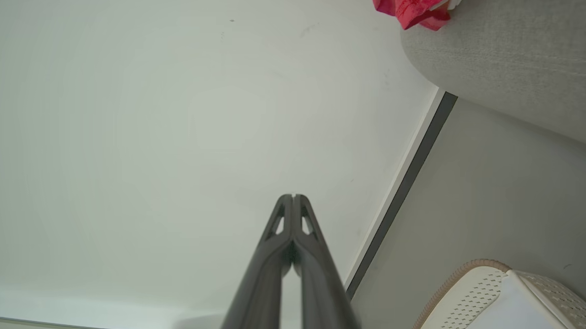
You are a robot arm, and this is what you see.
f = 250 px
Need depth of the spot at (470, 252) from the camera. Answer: Around 53.8 cm
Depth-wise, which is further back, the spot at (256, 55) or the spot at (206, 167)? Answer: The spot at (206, 167)
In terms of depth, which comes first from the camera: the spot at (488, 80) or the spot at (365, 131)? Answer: The spot at (488, 80)
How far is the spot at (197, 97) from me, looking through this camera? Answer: Around 61.9 cm
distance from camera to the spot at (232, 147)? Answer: Around 68.2 cm
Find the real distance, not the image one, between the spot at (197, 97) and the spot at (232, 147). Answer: Around 14.7 cm
